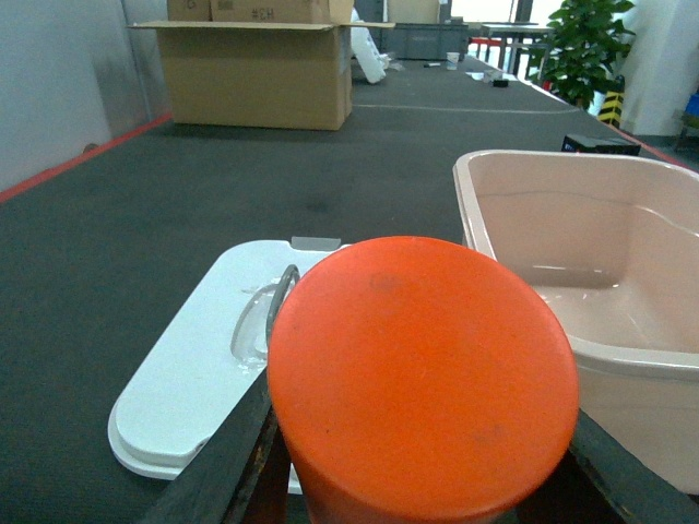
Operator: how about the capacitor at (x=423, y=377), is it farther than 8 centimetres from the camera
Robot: no
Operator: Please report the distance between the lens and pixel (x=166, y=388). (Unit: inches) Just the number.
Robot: 14.2
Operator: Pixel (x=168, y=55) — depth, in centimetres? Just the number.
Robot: 109.8
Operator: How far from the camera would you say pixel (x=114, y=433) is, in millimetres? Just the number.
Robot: 332
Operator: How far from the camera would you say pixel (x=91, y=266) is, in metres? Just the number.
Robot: 0.565
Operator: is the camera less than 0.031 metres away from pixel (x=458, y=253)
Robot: no
